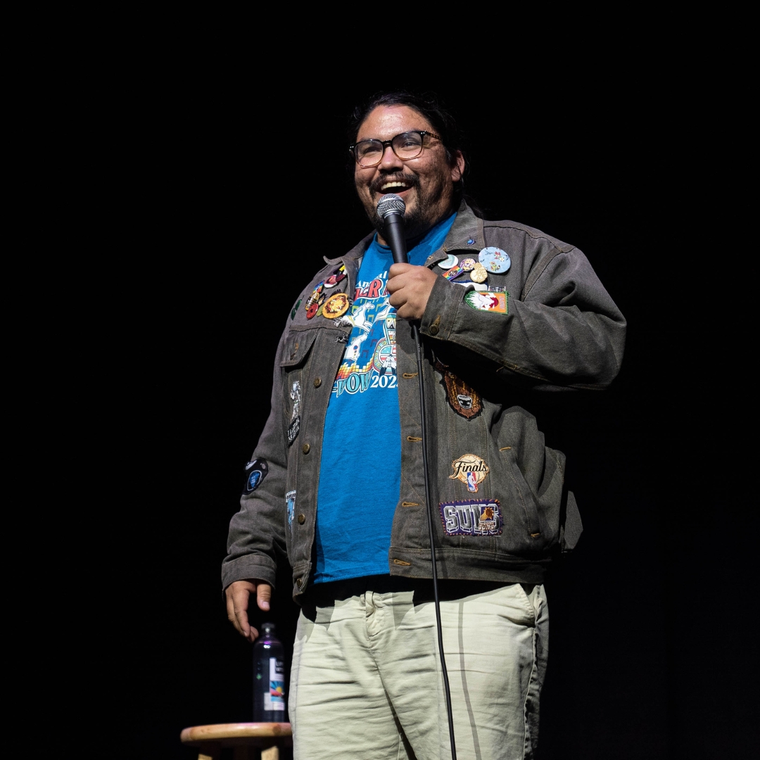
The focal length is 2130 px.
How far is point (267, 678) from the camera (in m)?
4.043
